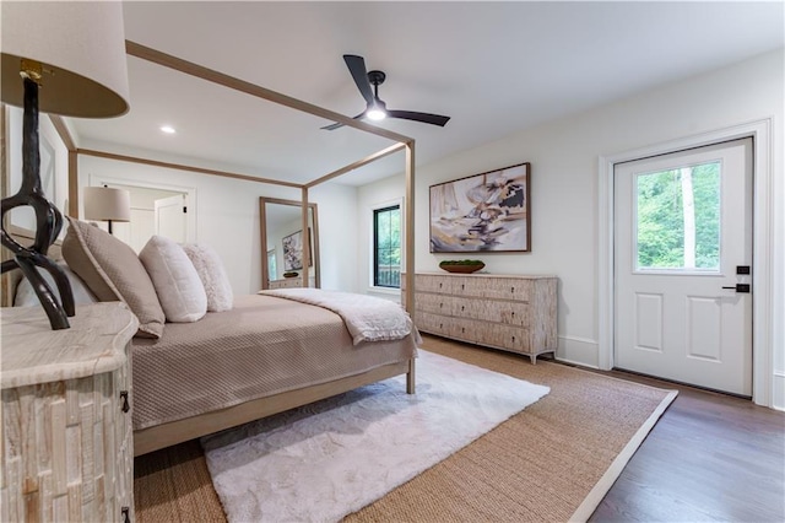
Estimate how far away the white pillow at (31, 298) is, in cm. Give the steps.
Endpoints: (13, 298), (97, 299)
Actual size ≈ 30.6 cm
Apparent size = √((97 - 13)² + (299 - 298)²) = 84 px
Focal length ≈ 330 px
Distance from the camera = focal length · actual size / apparent size = 330 · 30.6 / 84 = 120.2 cm
